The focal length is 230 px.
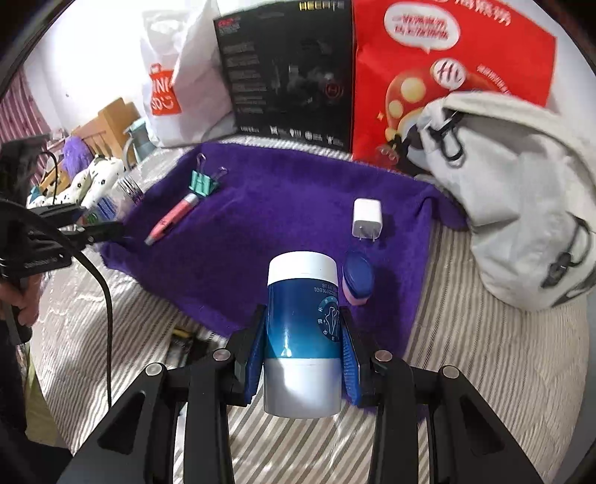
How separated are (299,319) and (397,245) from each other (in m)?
0.155

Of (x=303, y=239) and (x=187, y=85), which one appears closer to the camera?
(x=303, y=239)

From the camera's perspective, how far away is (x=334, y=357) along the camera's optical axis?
91 mm

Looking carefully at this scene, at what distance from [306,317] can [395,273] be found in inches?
5.14

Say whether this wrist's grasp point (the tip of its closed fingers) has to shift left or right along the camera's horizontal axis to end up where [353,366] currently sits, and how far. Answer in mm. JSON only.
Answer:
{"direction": "right", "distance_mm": 18}

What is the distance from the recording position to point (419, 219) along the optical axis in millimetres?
200

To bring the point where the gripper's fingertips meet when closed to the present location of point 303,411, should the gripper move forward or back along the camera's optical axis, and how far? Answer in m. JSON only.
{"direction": "back", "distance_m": 0.051}

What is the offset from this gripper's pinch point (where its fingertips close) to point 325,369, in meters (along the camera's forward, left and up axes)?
(-0.043, -0.008, -0.012)

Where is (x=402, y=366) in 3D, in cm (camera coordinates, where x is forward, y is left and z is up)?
(7.0, -3.6, -4.1)

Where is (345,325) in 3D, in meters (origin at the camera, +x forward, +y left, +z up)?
(0.100, -0.019, -0.033)

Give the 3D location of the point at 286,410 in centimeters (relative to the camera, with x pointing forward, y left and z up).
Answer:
(7.9, 0.7, -6.5)

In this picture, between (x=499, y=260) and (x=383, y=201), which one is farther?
(x=383, y=201)

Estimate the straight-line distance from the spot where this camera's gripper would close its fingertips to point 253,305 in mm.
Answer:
77

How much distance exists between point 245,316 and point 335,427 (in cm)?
11.7

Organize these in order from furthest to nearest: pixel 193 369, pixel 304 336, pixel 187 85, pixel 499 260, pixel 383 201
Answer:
pixel 187 85 > pixel 383 201 > pixel 499 260 > pixel 304 336 > pixel 193 369

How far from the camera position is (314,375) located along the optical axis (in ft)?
0.276

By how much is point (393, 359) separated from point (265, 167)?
26.6 cm

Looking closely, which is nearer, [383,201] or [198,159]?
[383,201]

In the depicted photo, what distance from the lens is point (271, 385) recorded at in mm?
86

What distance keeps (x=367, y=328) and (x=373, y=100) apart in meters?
0.240

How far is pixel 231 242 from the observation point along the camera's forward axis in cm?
23.1

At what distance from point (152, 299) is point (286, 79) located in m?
0.322

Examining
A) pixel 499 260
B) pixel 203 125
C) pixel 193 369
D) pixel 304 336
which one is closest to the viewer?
pixel 193 369

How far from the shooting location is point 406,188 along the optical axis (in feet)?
0.706

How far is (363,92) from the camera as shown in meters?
0.212

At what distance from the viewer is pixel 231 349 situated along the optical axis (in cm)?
8.0

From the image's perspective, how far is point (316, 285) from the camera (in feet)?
0.326
